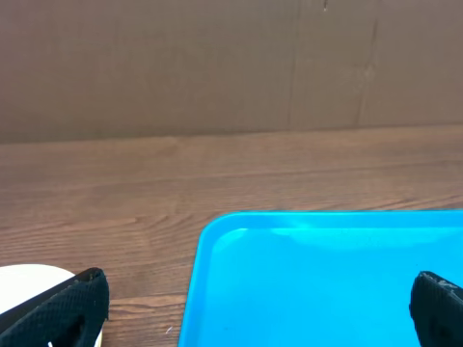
**hmm, the blue tray near (x=304, y=275)... left of my hand or right?**
Right

**Distance from the jaw tips to the blue tray near (x=304, y=275) along the approach axis, in centimetres?**
About 16.2cm

